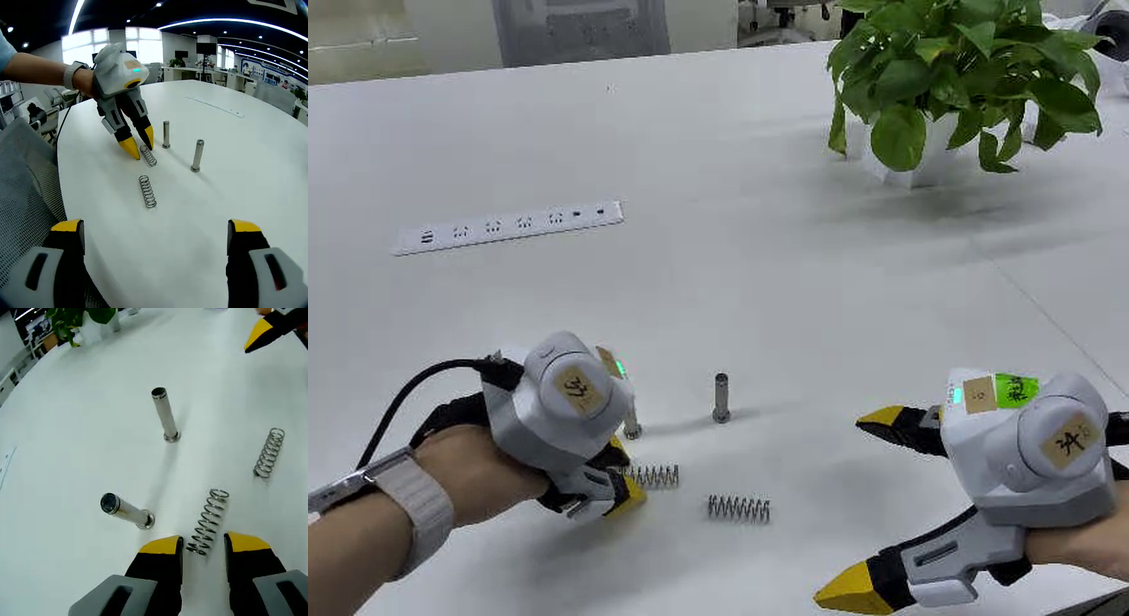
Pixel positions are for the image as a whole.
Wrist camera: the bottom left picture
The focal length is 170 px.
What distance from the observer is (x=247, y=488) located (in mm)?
127

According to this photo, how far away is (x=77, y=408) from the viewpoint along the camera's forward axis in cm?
25.4

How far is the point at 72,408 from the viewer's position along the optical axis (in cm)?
26.1

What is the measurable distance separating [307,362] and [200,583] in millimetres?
381

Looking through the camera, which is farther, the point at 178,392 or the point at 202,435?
the point at 178,392

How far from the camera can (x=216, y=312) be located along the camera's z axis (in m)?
0.382

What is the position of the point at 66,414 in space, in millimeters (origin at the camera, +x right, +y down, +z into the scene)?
(-153, -76, 257)

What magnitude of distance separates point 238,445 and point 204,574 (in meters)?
0.120

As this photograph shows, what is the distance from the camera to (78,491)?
177mm

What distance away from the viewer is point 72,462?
0.656ft

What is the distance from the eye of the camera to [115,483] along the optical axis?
0.548 feet

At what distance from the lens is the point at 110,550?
0.453 feet

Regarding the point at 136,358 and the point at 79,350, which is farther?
the point at 79,350

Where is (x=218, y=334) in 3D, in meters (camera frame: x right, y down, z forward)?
(0.118, -0.280, 0.278)

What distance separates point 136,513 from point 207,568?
2.70 inches

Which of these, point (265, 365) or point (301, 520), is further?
point (265, 365)

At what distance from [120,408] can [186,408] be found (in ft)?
0.289
